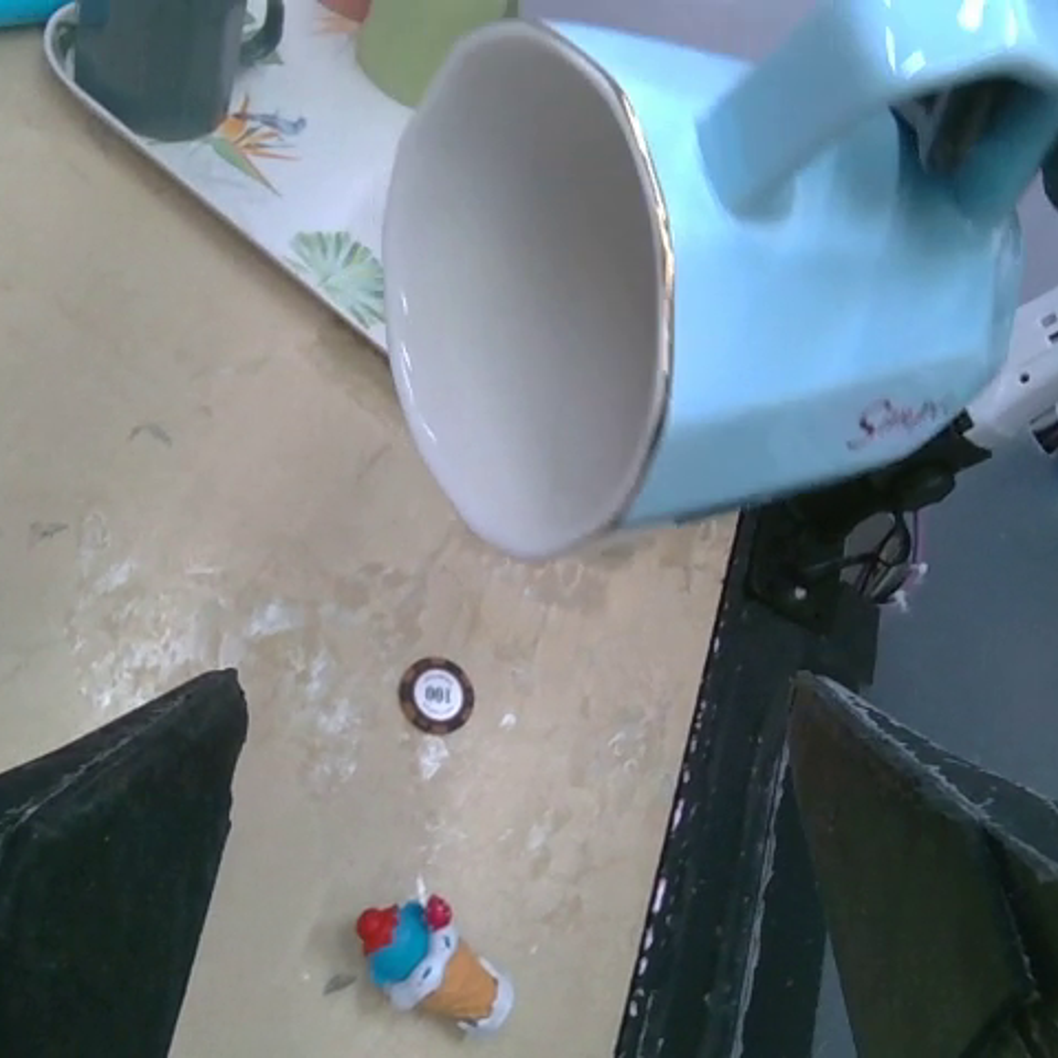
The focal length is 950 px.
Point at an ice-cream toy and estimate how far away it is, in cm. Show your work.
Pixel: (430, 975)
Edge pixels: (391, 1001), (463, 943)
Apparent span = sqrt((463 - 391)**2 + (1001 - 943)**2) = 92 px
True span ~ 3.7 cm
Depth = focal length * true span / apparent span = 950 * 3.7 / 92 = 38.2 cm
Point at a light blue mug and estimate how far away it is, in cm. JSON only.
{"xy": [704, 296], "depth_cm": 12.6}
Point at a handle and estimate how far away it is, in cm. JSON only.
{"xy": [878, 54], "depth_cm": 10.3}
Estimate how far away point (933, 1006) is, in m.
0.090
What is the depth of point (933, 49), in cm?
10.4
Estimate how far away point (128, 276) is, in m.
0.491
